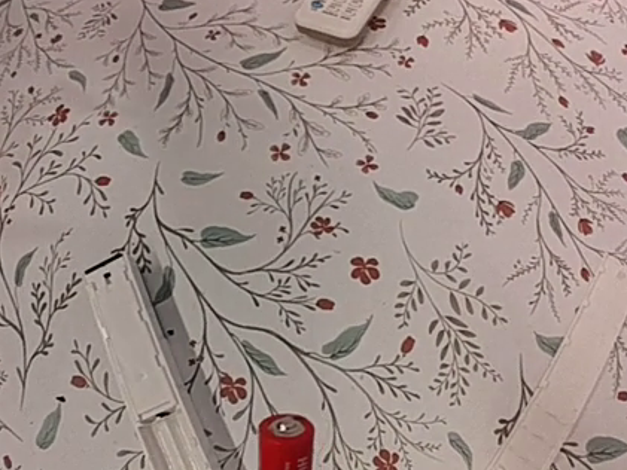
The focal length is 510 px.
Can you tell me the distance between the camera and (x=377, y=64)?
34.2 cm

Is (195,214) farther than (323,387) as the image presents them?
Yes

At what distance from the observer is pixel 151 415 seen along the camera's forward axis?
0.751 ft

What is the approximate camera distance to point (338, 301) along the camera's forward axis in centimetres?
27.2

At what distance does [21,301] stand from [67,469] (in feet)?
0.364

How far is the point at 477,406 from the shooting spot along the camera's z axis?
0.797 feet

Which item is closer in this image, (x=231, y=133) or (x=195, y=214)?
(x=195, y=214)

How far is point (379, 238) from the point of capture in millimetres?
286

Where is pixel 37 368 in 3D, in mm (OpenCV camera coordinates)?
(-163, 79, 264)

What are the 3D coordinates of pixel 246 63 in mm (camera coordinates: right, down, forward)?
(-47, -124, 351)

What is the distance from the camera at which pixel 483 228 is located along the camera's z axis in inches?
11.22

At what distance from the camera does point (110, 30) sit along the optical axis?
38.2 centimetres

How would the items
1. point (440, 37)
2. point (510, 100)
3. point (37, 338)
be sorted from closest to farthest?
point (37, 338)
point (510, 100)
point (440, 37)

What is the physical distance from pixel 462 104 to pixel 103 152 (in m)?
0.246

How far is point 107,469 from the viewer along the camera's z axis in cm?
23.8

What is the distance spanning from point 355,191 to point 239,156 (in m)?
0.077

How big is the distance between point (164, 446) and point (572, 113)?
0.328 meters

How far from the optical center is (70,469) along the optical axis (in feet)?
0.781

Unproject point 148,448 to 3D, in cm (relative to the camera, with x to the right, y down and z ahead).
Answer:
(-8.1, 10.7, 22.8)

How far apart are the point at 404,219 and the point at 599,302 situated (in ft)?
0.413

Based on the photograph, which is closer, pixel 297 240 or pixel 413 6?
pixel 297 240

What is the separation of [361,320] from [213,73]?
8.10 inches

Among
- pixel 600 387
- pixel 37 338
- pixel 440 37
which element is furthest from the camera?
pixel 440 37
